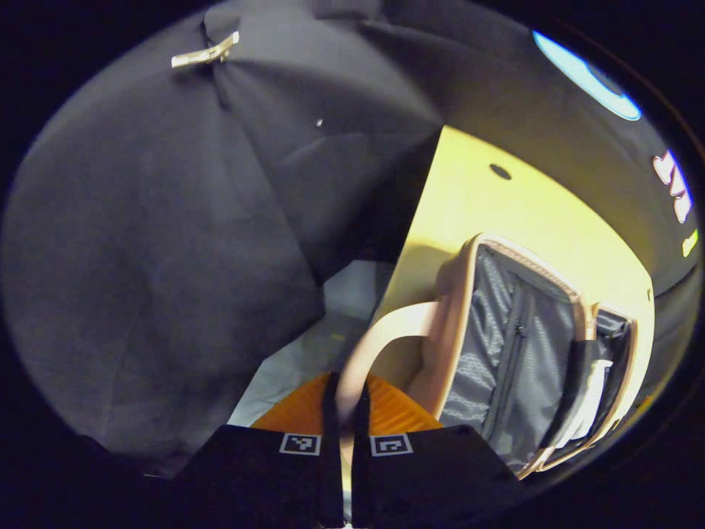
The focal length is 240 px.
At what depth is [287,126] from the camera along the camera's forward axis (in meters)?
0.35

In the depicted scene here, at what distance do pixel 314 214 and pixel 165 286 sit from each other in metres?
0.38

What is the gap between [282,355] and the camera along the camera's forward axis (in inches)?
32.52

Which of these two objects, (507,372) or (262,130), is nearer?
(507,372)

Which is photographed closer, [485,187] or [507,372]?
[507,372]

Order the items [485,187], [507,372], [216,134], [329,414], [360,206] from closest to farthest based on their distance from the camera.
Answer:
[329,414]
[507,372]
[216,134]
[485,187]
[360,206]

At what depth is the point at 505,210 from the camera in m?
0.34

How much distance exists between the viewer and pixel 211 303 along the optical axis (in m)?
0.39

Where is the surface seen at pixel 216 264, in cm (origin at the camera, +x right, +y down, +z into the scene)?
(-23.6, 0.0, 36.6)

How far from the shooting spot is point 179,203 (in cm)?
26.7

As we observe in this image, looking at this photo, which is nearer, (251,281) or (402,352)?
(402,352)

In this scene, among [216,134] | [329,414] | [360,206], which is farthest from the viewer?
[360,206]

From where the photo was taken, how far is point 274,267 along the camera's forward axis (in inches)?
18.72

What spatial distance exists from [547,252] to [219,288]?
0.59m

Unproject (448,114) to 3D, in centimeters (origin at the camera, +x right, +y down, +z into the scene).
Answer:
(22.1, -39.8, 41.2)

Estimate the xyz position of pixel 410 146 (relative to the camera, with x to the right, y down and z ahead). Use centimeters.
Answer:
(14.5, -34.1, 52.3)

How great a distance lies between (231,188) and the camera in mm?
322

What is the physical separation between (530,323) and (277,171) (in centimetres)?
48.4

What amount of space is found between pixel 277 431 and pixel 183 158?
0.36m

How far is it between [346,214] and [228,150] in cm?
40.1

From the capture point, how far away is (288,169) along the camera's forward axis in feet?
1.40

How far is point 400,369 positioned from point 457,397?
0.06 meters

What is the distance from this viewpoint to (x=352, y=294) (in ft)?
3.18
